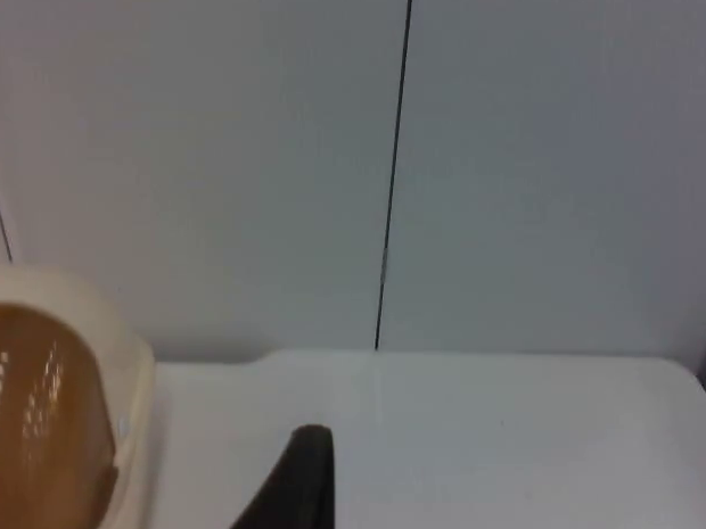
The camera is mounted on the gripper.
Operator: Along the viewing direction, how far away is point (158, 321)?
(A) 80.1 cm
(B) 133.7 cm
Robot: (A)
Operator: How far back from the lens is point (485, 131)?
(A) 33.9 cm
(B) 67.2 cm
Robot: (B)
Operator: Depth reading at point (700, 146)?
(A) 68.7 cm
(B) 135.0 cm
Robot: (A)
Operator: Which has the larger distance to the camera, point (541, 406) or point (191, 82)?
(A) point (191, 82)
(B) point (541, 406)
Robot: (B)
Operator: How far from the camera would you say point (576, 327) is?
(A) 40.1 cm
(B) 9.5 cm
(C) 82.2 cm
(D) 19.5 cm
Robot: (C)
Operator: Checking: how far is point (191, 82) from point (541, 406)?
(A) 28.1 cm
(B) 49.4 cm
Robot: (B)
Operator: How far do you reckon point (485, 131) is from point (576, 327)?
(A) 18.3 cm
(B) 28.6 cm
Robot: (B)
Operator: What's the distance from my viewpoint to point (145, 96)?
(A) 64.3 cm
(B) 43.0 cm
Robot: (A)
